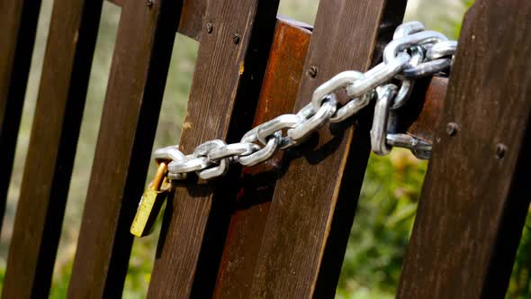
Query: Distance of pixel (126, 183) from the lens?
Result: Approximately 109.2 cm.
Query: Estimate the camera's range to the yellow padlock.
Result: 102.0 cm.
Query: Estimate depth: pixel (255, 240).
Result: Pixel (255, 240) sits about 97.2 cm away.
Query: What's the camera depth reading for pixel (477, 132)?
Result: Depth: 77.6 cm.
